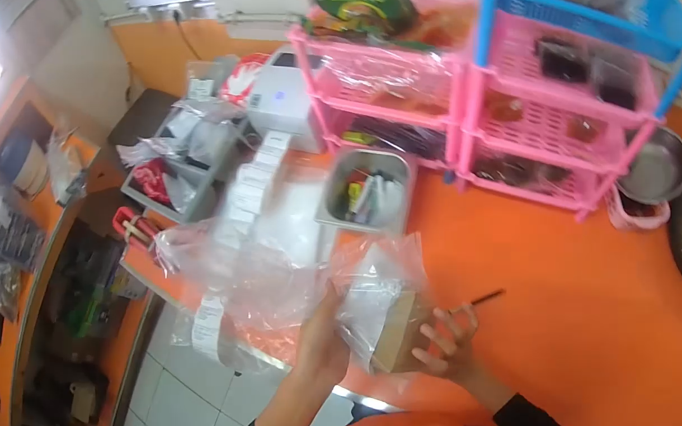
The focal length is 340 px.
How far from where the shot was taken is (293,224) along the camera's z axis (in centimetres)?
71.1

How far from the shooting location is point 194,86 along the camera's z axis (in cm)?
84.6

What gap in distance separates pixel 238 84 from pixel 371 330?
69.9cm

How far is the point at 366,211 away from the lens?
68.7cm

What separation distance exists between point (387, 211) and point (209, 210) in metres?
0.438

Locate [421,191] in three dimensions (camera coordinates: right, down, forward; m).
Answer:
(0.168, -0.044, 0.706)

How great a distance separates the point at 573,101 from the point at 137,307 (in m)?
1.842

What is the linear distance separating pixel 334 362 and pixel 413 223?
373 mm

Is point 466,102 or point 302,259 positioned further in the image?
point 302,259

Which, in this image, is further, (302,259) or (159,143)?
(159,143)

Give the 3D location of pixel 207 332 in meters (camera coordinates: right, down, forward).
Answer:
(-0.266, 0.233, 0.603)

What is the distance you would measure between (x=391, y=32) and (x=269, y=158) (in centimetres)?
37.2

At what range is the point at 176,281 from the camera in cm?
70.4

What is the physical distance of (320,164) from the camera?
82.2 cm

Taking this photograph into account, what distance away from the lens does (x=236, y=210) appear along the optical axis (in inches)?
28.78

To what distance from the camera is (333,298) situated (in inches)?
14.92

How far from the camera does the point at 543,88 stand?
0.435 metres

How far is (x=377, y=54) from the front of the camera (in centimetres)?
46.8

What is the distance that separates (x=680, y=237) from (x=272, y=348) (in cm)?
90.4

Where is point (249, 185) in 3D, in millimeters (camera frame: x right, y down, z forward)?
(-199, -56, 725)

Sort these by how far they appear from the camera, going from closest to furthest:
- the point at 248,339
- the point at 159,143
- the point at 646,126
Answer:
the point at 646,126, the point at 248,339, the point at 159,143

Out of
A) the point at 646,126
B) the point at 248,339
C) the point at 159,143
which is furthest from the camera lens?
the point at 159,143
